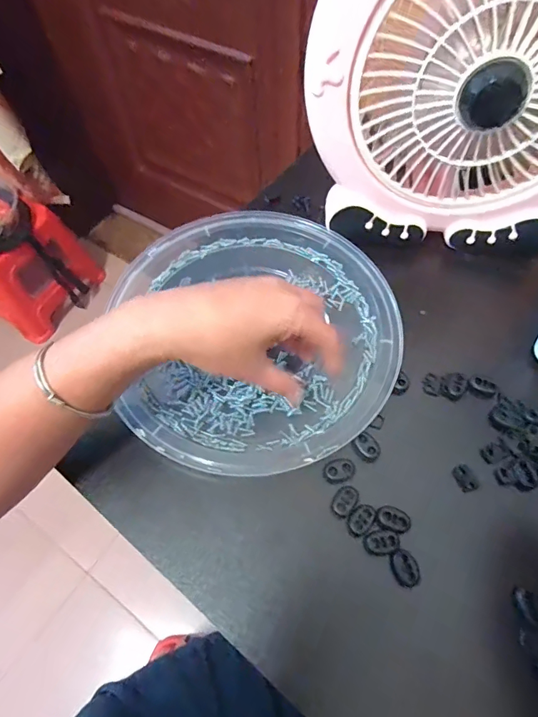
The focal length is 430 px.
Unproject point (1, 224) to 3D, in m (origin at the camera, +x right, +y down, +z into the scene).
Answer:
(-0.693, -0.348, 1.105)

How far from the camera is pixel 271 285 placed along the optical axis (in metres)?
0.27

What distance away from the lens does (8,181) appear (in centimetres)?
126.4

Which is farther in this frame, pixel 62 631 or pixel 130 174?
pixel 130 174

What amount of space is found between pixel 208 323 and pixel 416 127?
228mm

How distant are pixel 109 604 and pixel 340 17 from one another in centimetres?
104.5

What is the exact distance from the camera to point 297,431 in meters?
0.32

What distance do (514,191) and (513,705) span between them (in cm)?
38.1

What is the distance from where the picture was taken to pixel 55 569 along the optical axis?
0.93 m

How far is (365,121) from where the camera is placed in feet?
1.08

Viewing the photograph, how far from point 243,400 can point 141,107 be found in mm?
1308

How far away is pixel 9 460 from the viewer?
257 millimetres

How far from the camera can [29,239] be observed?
115.9cm

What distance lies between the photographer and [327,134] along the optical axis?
0.35 m

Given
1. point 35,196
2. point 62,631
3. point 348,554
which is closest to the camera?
point 348,554

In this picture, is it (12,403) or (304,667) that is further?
(304,667)

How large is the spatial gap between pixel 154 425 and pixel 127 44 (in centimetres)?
125.3

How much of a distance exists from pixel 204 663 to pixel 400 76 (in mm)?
531

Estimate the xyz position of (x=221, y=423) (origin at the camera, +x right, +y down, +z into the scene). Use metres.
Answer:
(-0.036, 0.049, 0.321)

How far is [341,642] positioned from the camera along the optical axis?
34.8cm

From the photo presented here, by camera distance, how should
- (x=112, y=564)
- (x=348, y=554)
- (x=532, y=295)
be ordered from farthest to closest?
(x=112, y=564) > (x=532, y=295) > (x=348, y=554)

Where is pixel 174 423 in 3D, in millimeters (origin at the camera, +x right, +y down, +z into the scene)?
(-71, 49, 322)

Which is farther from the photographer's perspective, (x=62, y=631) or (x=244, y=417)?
(x=62, y=631)
